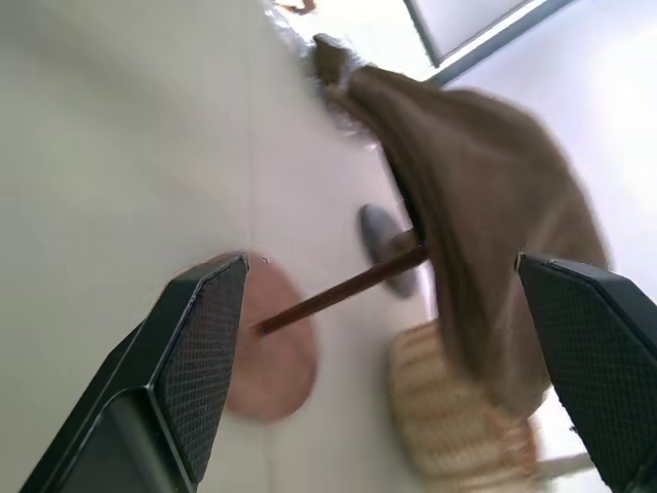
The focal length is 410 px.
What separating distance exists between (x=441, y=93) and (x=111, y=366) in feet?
0.621

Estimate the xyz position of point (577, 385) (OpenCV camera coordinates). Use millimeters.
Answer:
(50, 28, 79)

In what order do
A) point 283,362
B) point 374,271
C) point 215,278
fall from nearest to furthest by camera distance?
point 215,278, point 374,271, point 283,362

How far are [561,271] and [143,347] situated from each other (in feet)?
0.270

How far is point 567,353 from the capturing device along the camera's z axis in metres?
0.083

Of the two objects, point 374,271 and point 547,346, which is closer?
point 547,346

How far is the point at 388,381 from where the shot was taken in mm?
488

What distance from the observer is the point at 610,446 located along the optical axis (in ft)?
0.231

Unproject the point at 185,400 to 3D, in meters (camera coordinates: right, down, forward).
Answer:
(-0.022, 0.025, 0.066)

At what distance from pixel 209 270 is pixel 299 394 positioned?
287mm

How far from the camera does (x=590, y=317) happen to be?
0.074m

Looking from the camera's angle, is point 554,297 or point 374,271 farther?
point 374,271

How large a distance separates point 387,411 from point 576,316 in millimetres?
414

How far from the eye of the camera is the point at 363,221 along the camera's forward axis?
0.629 m

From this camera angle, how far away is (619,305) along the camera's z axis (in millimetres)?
68

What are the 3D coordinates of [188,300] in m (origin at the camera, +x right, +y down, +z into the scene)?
(-0.024, 0.010, 0.071)

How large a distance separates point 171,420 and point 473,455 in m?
0.424

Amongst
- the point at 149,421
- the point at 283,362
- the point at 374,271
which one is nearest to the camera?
the point at 149,421

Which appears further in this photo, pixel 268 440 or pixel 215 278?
pixel 268 440

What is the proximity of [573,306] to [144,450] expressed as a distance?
0.267 feet

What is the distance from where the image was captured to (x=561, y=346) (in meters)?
0.085

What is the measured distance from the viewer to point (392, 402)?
0.449 m

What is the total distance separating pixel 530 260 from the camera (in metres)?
0.100
